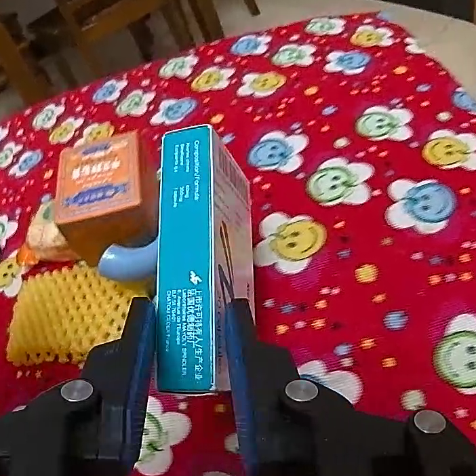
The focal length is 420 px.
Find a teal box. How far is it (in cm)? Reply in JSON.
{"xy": [204, 217], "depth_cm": 13.1}
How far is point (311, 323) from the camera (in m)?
0.176
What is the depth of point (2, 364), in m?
0.216
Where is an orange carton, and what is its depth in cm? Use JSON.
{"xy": [106, 183], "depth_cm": 19.5}
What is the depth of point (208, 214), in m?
0.131
